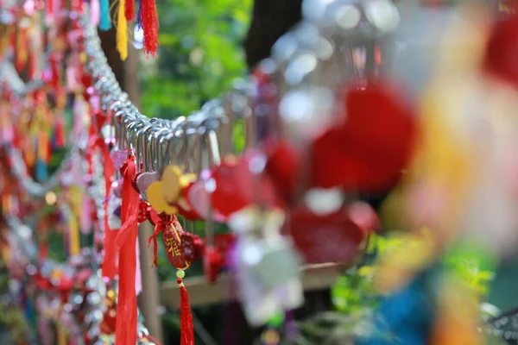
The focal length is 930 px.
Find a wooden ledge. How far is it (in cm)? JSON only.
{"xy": [224, 285], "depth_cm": 230.5}
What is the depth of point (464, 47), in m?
0.841
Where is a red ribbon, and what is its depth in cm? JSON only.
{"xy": [107, 175], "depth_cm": 157.5}
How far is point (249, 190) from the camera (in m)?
0.930
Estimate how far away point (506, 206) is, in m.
0.838
